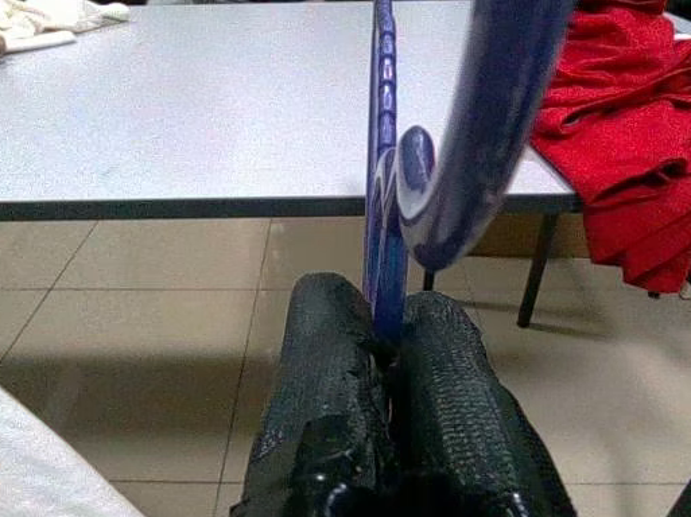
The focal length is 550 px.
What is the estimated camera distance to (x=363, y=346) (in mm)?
72

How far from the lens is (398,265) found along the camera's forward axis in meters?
0.086

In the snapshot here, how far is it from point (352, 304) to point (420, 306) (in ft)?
0.035

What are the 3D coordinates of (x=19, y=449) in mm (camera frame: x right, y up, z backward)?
(-172, -101, -285)

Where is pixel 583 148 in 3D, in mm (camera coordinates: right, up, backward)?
(161, 74, -378)

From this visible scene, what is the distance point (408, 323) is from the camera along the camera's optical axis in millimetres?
82

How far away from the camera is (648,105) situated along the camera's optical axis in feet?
1.398

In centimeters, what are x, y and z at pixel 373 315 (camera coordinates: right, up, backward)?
(0.4, -0.9, -8.4)

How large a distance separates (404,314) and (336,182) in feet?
0.934

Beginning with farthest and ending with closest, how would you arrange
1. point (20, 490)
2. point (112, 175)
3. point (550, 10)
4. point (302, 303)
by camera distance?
1. point (112, 175)
2. point (20, 490)
3. point (302, 303)
4. point (550, 10)

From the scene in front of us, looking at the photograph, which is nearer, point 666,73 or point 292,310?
point 292,310

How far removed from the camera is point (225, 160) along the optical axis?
39.3cm

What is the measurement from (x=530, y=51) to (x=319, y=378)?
0.133ft

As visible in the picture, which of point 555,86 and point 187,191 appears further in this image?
point 555,86

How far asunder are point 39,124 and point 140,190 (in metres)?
0.172

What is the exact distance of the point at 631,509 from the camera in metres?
0.872

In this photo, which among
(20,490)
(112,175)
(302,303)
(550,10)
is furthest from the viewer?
(112,175)

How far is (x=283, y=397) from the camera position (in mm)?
65

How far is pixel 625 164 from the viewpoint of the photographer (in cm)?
34.5

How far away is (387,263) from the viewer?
86 millimetres

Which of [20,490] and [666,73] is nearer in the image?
[20,490]

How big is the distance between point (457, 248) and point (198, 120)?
1.424 ft
